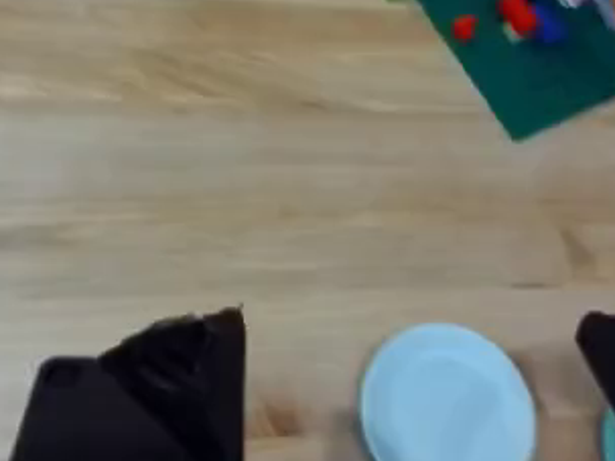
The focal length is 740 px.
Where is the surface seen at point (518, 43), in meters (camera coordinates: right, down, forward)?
(0.165, -0.146, 0.609)

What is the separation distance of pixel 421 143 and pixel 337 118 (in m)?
0.06

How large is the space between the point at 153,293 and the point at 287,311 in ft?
0.28

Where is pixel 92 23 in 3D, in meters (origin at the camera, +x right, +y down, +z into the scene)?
(-0.150, -0.144, 0.513)

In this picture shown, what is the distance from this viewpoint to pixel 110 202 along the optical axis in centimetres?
46.0

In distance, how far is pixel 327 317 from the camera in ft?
1.54

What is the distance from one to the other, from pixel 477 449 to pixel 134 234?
251 millimetres

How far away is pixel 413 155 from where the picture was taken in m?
0.54

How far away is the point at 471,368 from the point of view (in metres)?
0.48

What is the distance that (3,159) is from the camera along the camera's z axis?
17.79 inches

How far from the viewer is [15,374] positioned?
1.316 feet

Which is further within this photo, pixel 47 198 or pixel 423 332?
pixel 423 332

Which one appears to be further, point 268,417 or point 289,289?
point 289,289

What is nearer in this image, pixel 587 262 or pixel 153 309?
pixel 153 309

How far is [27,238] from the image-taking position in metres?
0.43

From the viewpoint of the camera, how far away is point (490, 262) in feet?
1.71

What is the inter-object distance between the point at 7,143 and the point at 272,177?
6.80 inches

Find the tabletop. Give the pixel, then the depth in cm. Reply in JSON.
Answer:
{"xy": [11, 206], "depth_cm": 44.1}
